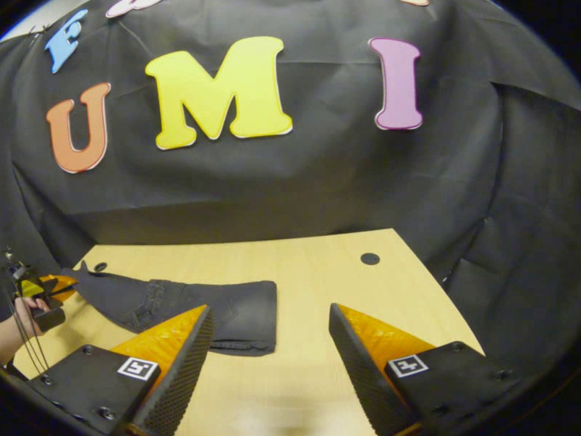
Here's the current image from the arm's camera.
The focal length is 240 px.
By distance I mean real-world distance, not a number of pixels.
How distant is point column 221, row 196 from point column 189, row 156? Round it. Write numbers in words. fifteen centimetres
Which is farther out, point column 446, row 254 or point column 146, row 174? point column 446, row 254
Point column 221, row 196 is how far from the camera? Round it. Write numbers in words. fifty-nine centimetres
I want to know how far point column 189, row 156 is from the camera. Round it. Write numbers in words. fifty-one centimetres
Q: distance between point column 160, row 187 and point column 146, row 174? Round it. Write numbers in words. six centimetres
Would point column 384, row 168 be more than 50 centimetres from the camera in this shot? yes
If I'm looking through this camera, how far away is point column 160, row 187? Round it. Write numbers in words. fifty-five centimetres
What's the distance between point column 413, row 137 and point column 384, row 168? Round it. Write numbers in words. fourteen centimetres
